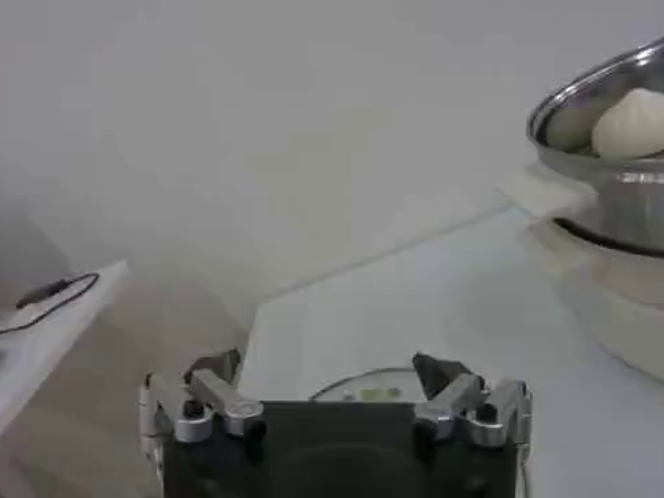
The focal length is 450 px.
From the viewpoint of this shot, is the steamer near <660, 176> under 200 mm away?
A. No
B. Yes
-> A.
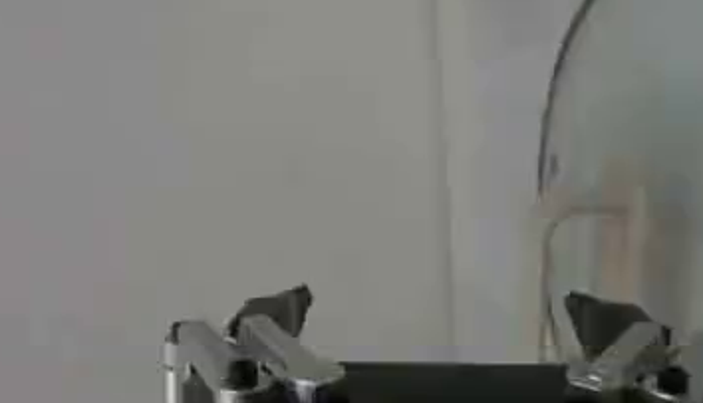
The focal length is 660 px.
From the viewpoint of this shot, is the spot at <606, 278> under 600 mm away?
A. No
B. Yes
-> B.
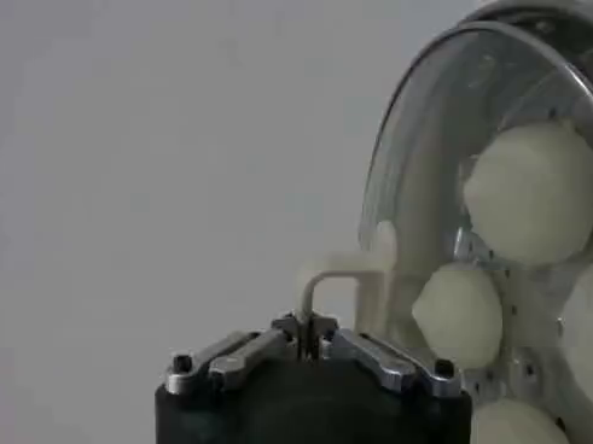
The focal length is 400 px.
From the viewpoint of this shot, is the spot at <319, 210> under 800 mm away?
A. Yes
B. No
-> A.
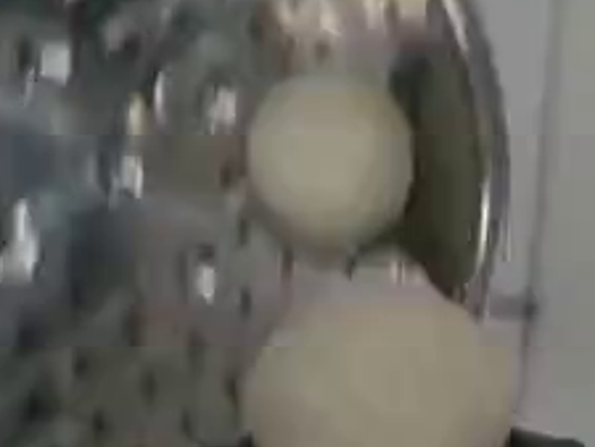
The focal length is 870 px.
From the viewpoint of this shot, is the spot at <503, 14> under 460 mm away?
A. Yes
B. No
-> B.
